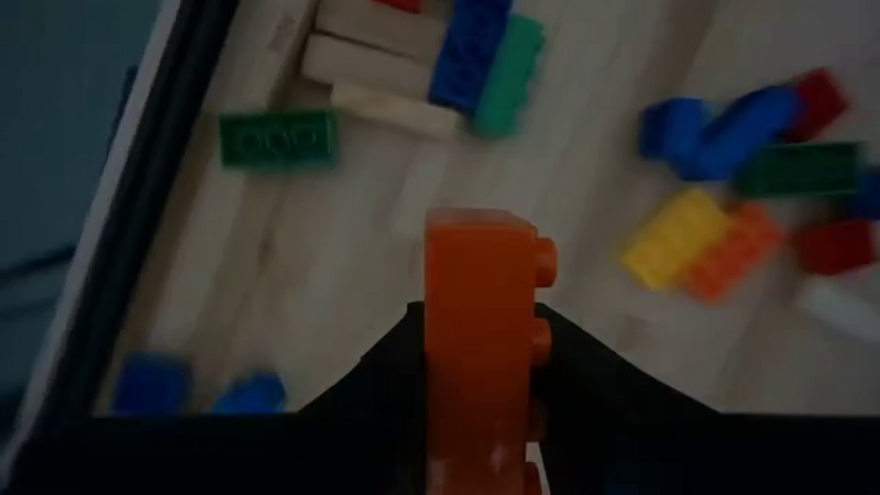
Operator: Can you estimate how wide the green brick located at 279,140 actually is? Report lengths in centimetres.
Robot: 3.3 centimetres
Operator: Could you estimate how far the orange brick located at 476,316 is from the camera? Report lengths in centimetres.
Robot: 8.1 centimetres
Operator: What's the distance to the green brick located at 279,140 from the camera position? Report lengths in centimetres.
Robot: 25.4 centimetres
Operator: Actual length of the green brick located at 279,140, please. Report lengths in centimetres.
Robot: 6.7 centimetres
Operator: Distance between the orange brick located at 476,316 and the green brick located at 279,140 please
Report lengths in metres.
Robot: 0.213 metres
